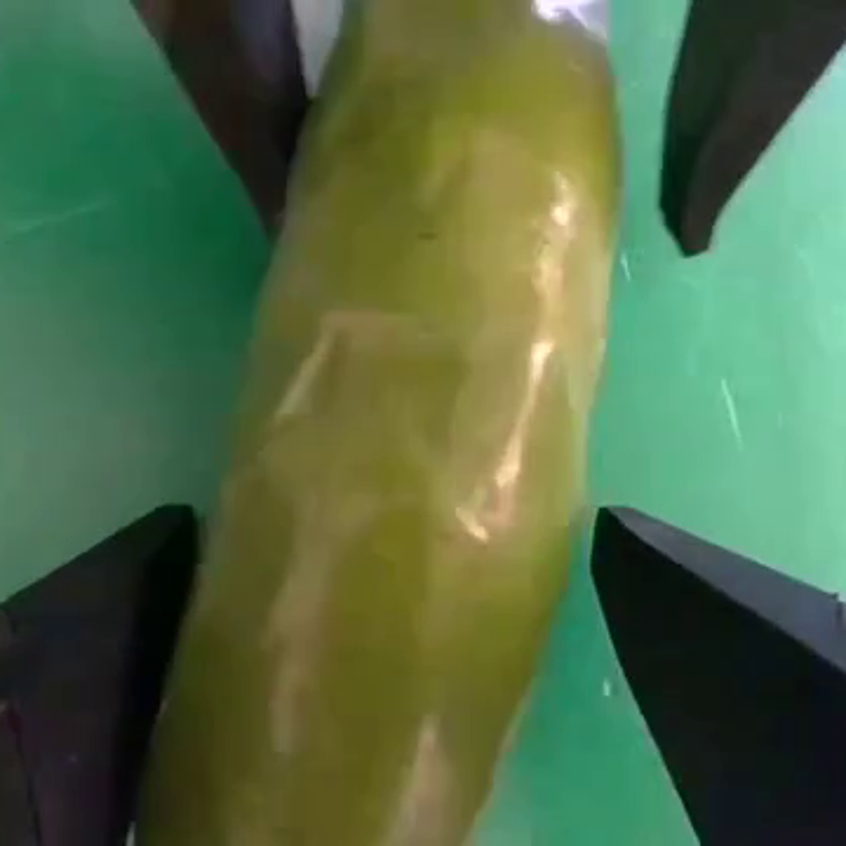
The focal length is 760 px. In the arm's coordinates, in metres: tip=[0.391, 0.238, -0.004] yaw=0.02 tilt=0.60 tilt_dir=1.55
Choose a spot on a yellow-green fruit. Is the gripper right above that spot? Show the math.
Yellow-green fruit: at (398, 525)
Spot straight below the gripper: (420, 554)
Offset right in the picture ≈ -0.006 m
Offset up in the picture ≈ 0.001 m
Picture right, in the arm's axes = (cos(yaw), sin(yaw)) = (cos(0.02), sin(0.02)) = (1.000, 0.020)
Picture up, in the arm's axes = (-sin(yaw), cos(yaw)) = (-0.020, 1.000)
Move = offset right × picture right + offset up × picture up = -0.006 × (1.000, 0.020) + 0.001 × (-0.020, 1.000) = (-0.006, 0.001) m
Target = tip + move = (0.391, 0.238) + (-0.006, 0.001) = (0.385, 0.239) m
Distance to move = √((-0.006)² + 0.001²) = 0.006 m
Lined up (within 0.02 m)? 0.006 < 0.02, so yes
